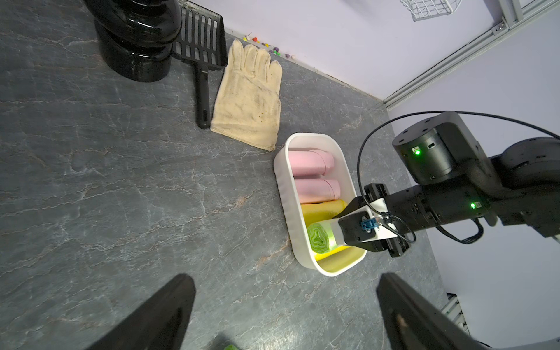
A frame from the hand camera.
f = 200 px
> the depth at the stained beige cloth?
Roughly 394 mm.
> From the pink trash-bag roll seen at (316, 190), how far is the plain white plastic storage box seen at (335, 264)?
Roughly 130 mm.
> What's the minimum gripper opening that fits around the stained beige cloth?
Roughly 136 mm.
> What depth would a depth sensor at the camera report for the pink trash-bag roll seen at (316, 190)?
Roughly 387 mm.
